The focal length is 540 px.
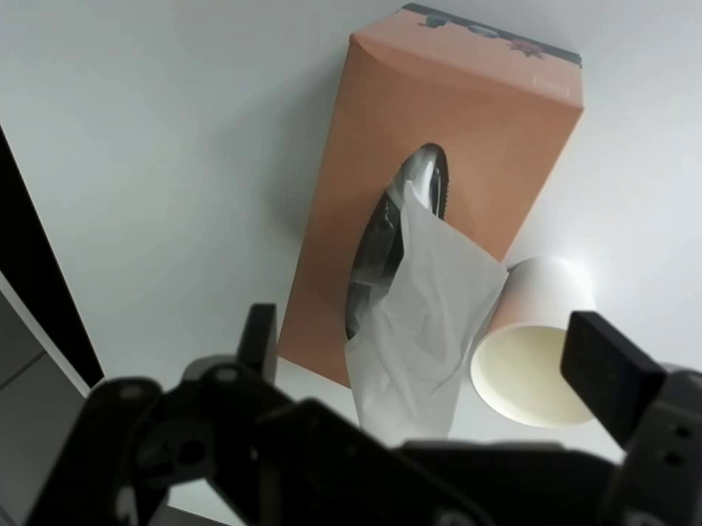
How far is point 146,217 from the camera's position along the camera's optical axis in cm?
54.1

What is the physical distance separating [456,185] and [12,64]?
453 millimetres

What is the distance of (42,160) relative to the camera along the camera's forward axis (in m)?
0.55

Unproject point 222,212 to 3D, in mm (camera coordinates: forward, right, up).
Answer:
(504, -122, 48)

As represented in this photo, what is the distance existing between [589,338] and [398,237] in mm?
167

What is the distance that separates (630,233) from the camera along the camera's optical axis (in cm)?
39.4

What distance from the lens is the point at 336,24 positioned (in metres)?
0.39

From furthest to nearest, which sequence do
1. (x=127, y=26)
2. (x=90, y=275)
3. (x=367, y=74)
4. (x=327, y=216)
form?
(x=90, y=275), (x=127, y=26), (x=327, y=216), (x=367, y=74)

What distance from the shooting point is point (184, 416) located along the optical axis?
0.355 ft

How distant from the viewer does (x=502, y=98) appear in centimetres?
25.9

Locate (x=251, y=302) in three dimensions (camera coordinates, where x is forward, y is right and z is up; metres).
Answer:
(0.553, -0.104, -0.041)

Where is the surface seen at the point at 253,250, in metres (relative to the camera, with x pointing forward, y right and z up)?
(0.517, -0.095, 0.012)

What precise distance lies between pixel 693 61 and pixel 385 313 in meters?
0.24

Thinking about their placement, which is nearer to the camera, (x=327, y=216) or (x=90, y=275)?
(x=327, y=216)

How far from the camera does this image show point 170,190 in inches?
20.14

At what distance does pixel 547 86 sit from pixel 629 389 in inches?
6.82

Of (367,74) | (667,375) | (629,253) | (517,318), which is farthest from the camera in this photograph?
(629,253)

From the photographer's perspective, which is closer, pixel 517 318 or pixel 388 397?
pixel 388 397

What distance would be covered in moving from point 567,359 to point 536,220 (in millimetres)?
266

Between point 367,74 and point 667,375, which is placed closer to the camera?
point 667,375

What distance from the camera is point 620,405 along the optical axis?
0.442 ft

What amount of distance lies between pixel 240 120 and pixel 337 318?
0.20 m

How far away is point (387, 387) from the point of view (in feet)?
0.96
